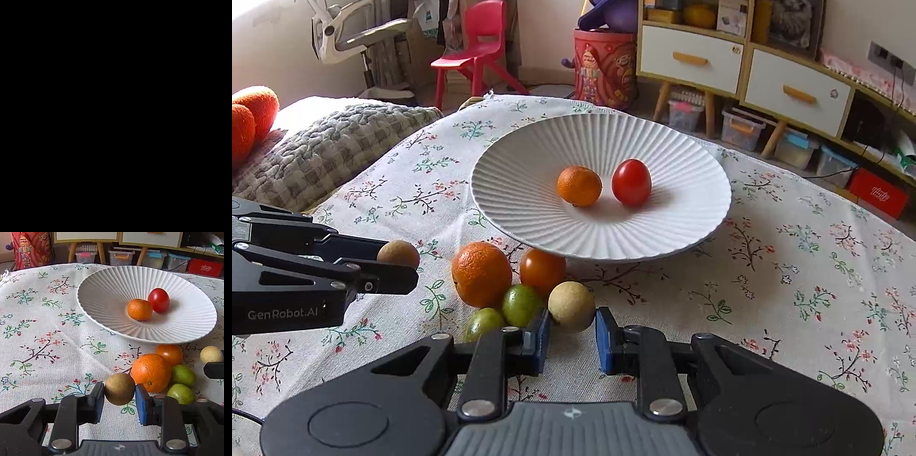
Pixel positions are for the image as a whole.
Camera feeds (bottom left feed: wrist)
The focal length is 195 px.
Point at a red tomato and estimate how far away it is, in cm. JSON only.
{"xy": [159, 300], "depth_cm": 28.9}
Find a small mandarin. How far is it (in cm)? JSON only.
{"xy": [139, 309], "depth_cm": 26.5}
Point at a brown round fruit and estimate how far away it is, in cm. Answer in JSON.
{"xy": [120, 392], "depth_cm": 14.2}
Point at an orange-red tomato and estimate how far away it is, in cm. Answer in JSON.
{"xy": [169, 354], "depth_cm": 21.6}
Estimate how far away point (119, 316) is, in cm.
27.4
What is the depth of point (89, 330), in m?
0.264
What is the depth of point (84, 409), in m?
0.101
